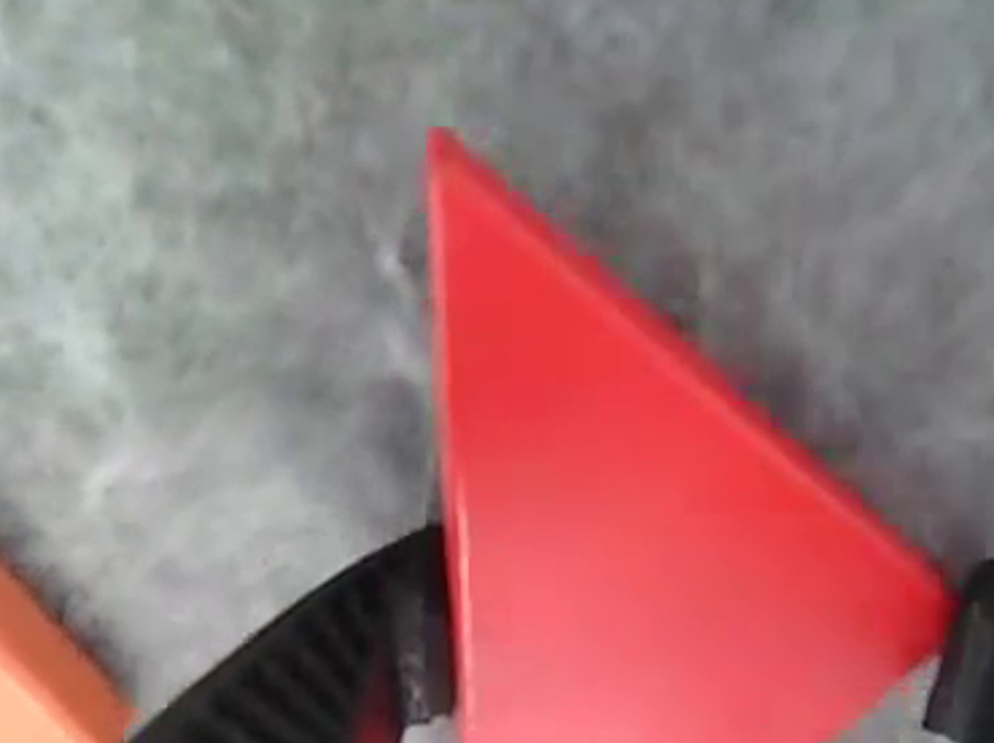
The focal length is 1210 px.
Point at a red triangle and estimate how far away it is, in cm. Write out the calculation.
Position in the image: (682, 607)
Edge pixels: (451, 566), (897, 538)
Apparent size = sqrt((897 - 451)^2 + (566 - 538)^2) = 447 px
Actual size: about 4.1 cm
Distance from the camera = focal length * actual size / apparent size = 1210 * 4.1 / 447 = 11.1 cm
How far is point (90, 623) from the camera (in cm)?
12.6
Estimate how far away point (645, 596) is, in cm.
11.1
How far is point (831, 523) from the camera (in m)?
0.109
